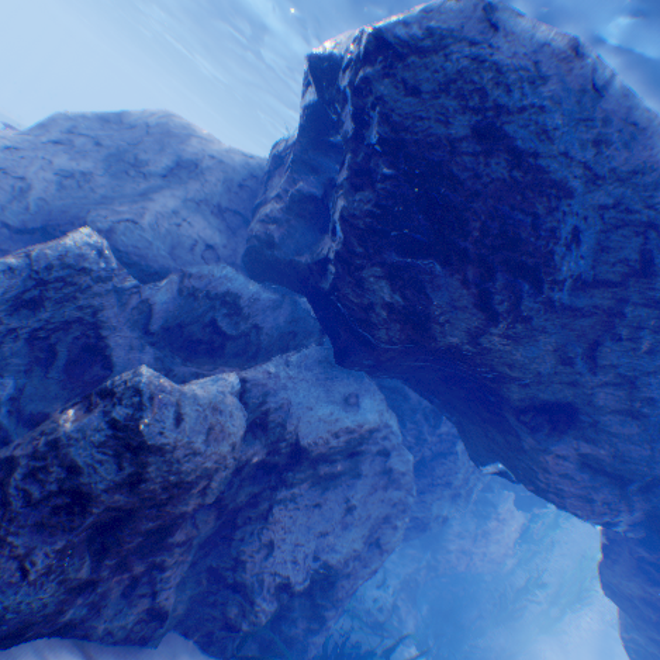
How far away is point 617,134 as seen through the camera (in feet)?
14.3

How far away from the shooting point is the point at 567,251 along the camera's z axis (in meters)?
4.53

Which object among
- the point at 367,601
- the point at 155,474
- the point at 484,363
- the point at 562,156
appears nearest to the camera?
the point at 155,474

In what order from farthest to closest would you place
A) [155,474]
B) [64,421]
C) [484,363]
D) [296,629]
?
[296,629]
[484,363]
[155,474]
[64,421]

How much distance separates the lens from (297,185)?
6.48 meters

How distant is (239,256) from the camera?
7291mm

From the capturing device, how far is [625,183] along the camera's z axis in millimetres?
4468

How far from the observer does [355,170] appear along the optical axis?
5.25 metres

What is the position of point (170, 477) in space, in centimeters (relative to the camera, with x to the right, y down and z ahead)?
(-140, 130, 384)

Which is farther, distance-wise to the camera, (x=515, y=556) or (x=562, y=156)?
(x=515, y=556)

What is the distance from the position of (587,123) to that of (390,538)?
5.92 m

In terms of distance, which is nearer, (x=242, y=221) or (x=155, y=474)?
(x=155, y=474)

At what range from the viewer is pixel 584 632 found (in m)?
16.0

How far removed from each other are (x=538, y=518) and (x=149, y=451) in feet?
42.4

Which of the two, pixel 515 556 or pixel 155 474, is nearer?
pixel 155 474

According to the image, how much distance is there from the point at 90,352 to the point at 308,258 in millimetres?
2981

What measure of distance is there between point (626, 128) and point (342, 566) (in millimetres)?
5986

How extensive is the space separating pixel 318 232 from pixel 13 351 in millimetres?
4294

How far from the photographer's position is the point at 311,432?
553 cm

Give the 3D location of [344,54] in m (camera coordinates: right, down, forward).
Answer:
(0.15, -3.26, 5.44)

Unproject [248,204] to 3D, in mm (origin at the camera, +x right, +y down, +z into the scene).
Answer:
(-1390, -2090, 7520)

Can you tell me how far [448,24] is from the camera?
4.34 meters

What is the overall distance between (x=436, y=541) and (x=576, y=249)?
961 cm
